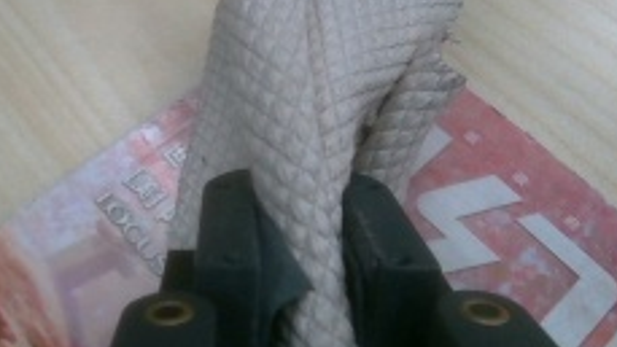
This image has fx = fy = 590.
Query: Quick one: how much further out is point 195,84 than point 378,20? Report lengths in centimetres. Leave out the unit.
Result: 3.7
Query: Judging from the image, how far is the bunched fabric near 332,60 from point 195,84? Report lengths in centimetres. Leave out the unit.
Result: 5.3
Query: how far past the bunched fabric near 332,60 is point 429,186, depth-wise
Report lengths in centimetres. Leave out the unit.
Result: 3.1
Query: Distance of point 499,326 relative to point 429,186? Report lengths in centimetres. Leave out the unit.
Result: 5.9
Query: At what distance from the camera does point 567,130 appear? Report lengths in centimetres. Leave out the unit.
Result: 14.5
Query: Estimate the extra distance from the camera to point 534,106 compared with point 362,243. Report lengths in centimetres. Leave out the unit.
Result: 6.9
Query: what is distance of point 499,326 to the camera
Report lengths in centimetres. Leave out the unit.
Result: 6.7
